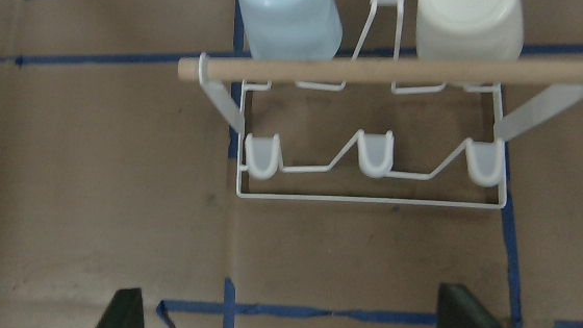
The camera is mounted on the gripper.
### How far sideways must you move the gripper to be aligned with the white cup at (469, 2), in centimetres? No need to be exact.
Right 12 centimetres

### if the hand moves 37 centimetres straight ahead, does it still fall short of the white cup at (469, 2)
No

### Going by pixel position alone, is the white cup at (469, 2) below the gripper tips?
No

